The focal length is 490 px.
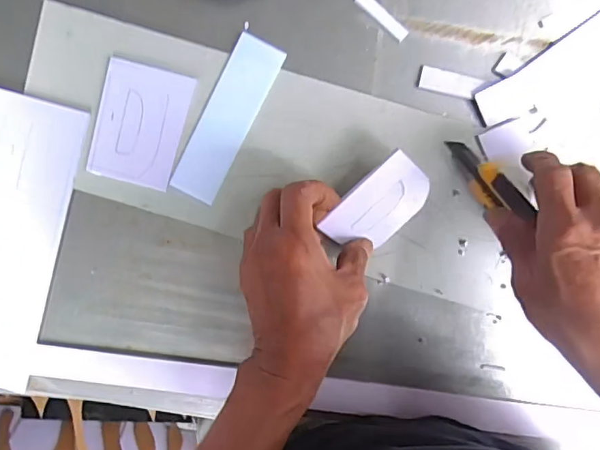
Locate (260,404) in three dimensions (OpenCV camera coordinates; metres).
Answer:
(-0.026, 0.114, 0.313)

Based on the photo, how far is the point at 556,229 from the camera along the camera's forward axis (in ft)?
1.010

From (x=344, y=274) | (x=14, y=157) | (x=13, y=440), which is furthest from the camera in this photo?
(x=13, y=440)

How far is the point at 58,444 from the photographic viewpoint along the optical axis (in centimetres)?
109.4

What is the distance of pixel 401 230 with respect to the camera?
407 mm

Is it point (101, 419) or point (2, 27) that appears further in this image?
point (101, 419)

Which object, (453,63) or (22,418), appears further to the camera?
(22,418)

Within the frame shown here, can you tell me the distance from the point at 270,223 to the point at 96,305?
7.07 inches

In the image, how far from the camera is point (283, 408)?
30.9cm

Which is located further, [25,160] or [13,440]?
[13,440]

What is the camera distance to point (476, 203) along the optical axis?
403 mm

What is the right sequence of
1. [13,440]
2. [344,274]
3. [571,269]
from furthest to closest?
[13,440], [344,274], [571,269]

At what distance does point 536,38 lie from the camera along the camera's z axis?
1.299 ft

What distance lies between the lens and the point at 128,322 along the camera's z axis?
0.408 m

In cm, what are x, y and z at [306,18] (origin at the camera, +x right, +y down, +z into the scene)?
(0.5, -16.1, 38.5)

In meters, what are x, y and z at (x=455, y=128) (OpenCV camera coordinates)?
(0.122, -0.076, 0.398)

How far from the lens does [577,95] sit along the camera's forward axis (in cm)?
40.2

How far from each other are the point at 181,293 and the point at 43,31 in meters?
0.237

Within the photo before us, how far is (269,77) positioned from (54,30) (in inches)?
6.93

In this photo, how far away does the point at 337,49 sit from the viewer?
0.391m

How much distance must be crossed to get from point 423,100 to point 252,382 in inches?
9.86

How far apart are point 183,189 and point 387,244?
0.171 m

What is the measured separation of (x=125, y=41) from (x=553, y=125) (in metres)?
0.341
